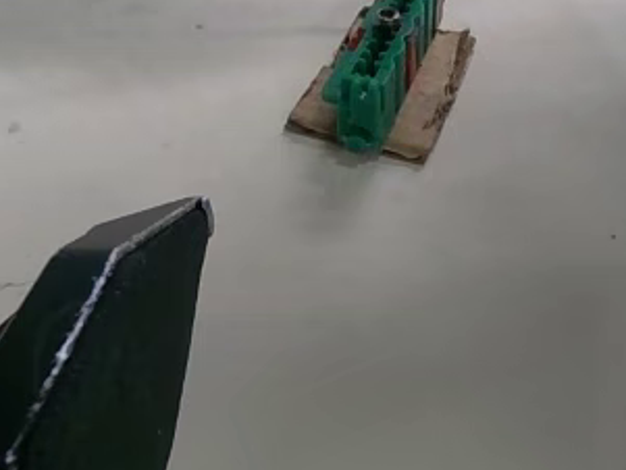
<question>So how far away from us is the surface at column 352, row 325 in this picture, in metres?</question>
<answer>0.132 m or so.</answer>
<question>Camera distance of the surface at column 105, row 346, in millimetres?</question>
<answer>I'd estimate 73 mm.</answer>
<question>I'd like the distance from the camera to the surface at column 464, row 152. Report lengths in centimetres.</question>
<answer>Maybe 15.9 cm.</answer>
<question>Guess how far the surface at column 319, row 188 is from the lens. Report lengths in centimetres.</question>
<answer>Looks like 15.5 cm.</answer>
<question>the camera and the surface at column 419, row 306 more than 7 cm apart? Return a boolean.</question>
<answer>true</answer>
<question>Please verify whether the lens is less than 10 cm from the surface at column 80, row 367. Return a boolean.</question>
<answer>true</answer>
